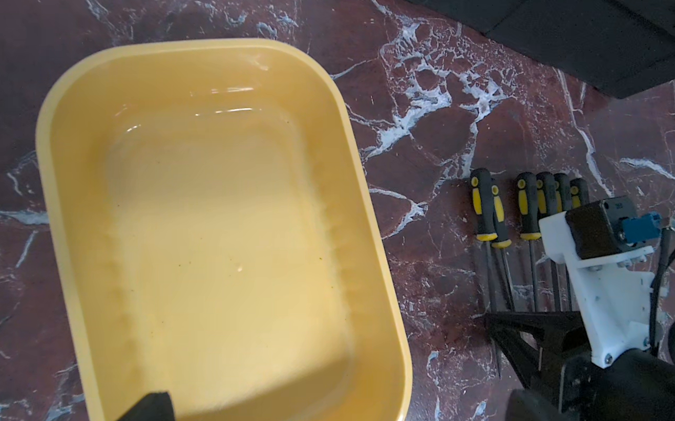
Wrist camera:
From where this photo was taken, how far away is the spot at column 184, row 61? I'd say 20.5 centimetres.
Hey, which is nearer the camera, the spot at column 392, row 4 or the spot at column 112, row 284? The spot at column 112, row 284 is in front.
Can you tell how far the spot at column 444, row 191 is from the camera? Roughly 32.7 centimetres from the viewpoint.
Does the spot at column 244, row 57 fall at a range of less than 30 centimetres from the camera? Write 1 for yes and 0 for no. 1
